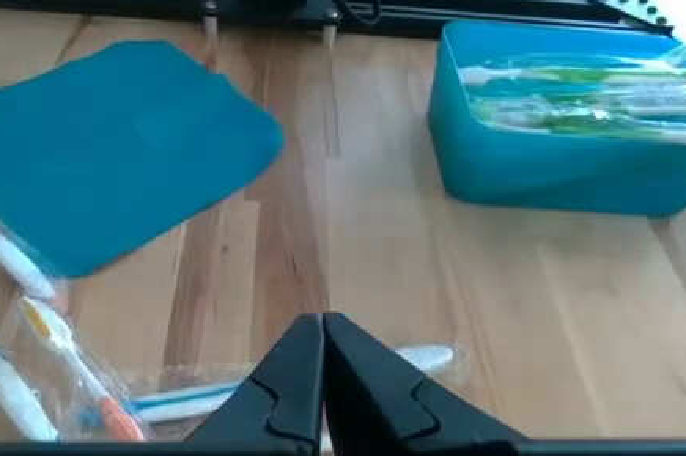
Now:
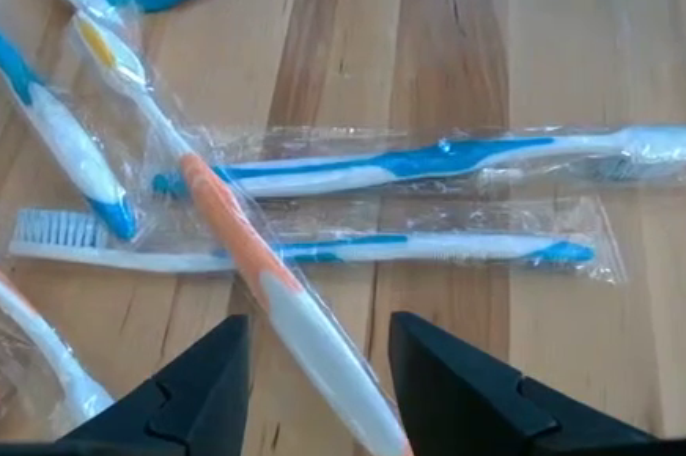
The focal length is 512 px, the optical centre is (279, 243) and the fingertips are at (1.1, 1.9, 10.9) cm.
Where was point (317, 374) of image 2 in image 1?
out of view
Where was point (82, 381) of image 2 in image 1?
out of view
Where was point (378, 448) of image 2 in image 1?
out of view
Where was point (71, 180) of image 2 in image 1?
[16, 426]
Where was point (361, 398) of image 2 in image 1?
out of view
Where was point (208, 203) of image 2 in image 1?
[118, 435]
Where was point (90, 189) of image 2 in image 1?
[31, 433]
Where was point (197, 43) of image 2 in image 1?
[110, 300]
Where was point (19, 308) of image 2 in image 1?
out of view
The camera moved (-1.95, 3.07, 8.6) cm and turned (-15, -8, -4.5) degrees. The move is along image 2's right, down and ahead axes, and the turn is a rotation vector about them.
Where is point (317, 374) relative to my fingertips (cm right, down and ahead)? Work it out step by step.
In image 1: out of view, so can't triangulate
Estimated depth ≈ 14.3 cm
Right of the camera = (x - centre x) × depth / focal length = (317 - 279) × 14.3 / 512 = 1.1 cm
Down from the camera = (y - centre y) × depth / focal length = (374 - 243) × 14.3 / 512 = 3.7 cm
From the fingertips = (right, down, depth) - fingertips = (1.1, 3.7, 14.3) - (1.1, 1.9, 10.9) = (0.0, 1.8, 3.4) cm
Would the fingertips close on that exact spot? no
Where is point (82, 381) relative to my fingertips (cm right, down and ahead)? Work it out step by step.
In image 1: out of view, so can't triangulate
Estimated depth ≈ 14.4 cm
Right of the camera = (x - centre x) × depth / focal length = (82 - 279) × 14.4 / 512 = -5.5 cm
Down from the camera = (y - centre y) × depth / focal length = (381 - 243) × 14.4 / 512 = 3.9 cm
From the fingertips = (right, down, depth) - fingertips = (-5.5, 3.9, 14.4) - (1.1, 1.9, 10.9) = (-6.6, 2.0, 3.5) cm
Would the fingertips close on that exact spot? no
